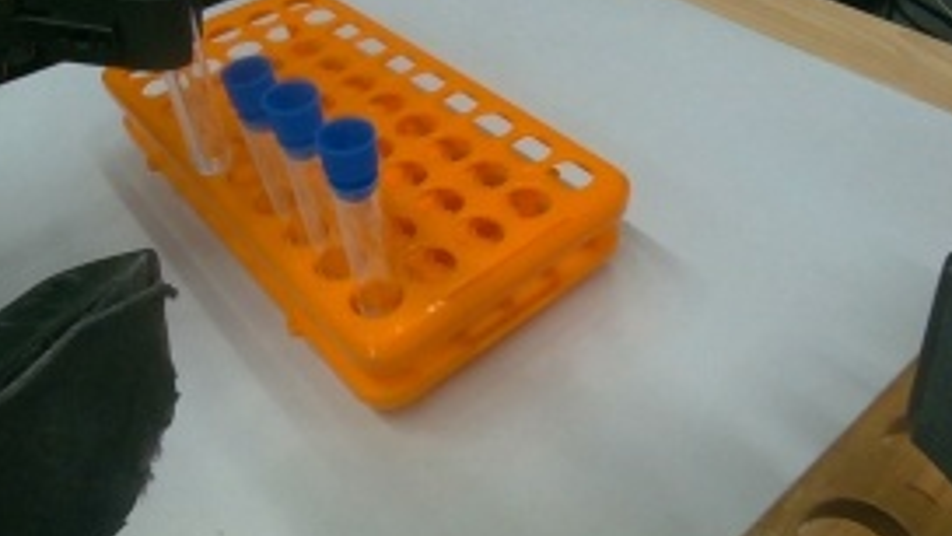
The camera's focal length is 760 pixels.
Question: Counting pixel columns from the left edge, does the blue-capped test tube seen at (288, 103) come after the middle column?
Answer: no

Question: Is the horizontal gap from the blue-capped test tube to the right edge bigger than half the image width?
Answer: yes

